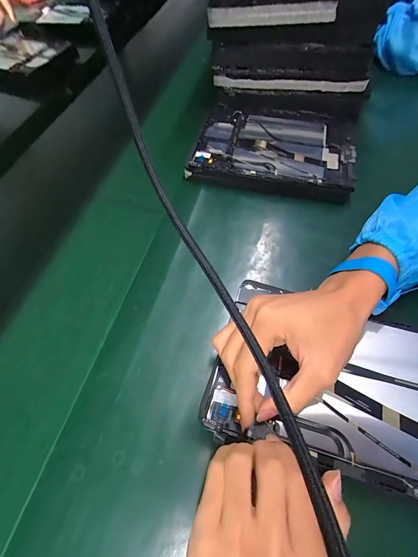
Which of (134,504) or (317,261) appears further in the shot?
(317,261)

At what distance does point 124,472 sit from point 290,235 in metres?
0.331

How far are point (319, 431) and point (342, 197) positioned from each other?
0.308m

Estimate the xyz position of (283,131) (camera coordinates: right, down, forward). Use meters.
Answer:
(0.135, -0.266, 0.504)

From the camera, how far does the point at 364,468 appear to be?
0.757 ft

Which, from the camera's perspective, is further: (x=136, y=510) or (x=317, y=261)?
(x=317, y=261)

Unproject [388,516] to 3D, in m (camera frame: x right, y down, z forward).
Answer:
(0.146, 0.194, 0.227)

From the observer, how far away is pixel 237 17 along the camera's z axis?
39.3 cm

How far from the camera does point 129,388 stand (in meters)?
0.291

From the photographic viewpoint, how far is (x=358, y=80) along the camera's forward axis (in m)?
0.425

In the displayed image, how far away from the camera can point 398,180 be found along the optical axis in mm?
525

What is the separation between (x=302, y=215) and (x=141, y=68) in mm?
785

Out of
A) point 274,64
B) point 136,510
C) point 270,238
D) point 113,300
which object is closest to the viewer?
point 136,510

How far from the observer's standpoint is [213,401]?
25.9 centimetres

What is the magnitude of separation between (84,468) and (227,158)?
41.5cm

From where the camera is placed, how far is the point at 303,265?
0.361m

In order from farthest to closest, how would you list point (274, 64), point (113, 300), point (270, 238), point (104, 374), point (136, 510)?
point (274, 64) → point (270, 238) → point (113, 300) → point (104, 374) → point (136, 510)

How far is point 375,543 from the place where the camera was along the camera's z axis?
0.740ft

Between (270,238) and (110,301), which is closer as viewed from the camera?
(110,301)

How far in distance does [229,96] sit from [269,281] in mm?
337

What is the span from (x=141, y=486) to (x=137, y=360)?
0.112m

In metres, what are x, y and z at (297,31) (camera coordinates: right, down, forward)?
(0.126, -0.354, 0.400)

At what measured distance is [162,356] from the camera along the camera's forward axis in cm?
30.8
